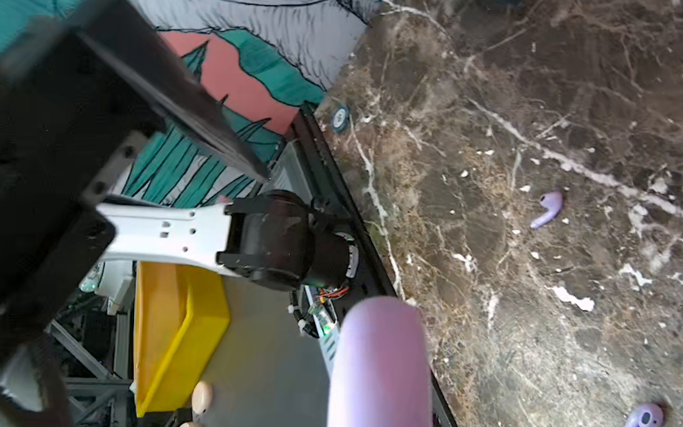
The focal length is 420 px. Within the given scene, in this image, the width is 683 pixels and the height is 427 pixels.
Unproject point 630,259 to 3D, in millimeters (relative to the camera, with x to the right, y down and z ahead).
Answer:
(197, 29, 271)

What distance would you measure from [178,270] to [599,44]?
67.6cm

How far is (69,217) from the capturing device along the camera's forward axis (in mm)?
188

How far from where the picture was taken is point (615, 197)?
0.287 metres

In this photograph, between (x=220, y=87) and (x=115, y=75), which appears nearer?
(x=115, y=75)

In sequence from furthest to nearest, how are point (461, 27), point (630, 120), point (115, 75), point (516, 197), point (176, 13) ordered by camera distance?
point (176, 13), point (461, 27), point (516, 197), point (630, 120), point (115, 75)

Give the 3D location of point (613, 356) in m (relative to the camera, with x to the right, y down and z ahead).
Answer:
(0.181, 0.089, 0.265)

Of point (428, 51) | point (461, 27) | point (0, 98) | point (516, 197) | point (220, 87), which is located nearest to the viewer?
point (0, 98)

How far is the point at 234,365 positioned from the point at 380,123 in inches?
16.85

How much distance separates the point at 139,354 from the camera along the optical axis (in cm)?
69.5

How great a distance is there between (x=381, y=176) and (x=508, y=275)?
21.0cm

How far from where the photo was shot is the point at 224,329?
73.8 centimetres

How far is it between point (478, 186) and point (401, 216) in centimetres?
10.1

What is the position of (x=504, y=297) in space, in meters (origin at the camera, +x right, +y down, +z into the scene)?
(0.137, 0.065, 0.338)

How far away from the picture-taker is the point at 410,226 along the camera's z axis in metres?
0.447

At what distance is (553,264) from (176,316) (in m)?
0.584

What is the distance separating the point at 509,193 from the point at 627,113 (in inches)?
4.07

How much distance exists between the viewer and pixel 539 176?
340 millimetres

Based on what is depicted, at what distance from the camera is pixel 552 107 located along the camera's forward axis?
34.4 centimetres

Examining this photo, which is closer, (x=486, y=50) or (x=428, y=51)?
(x=486, y=50)

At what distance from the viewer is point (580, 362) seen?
0.280 metres

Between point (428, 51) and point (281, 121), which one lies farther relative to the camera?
point (281, 121)

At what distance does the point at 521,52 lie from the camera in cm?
38.2
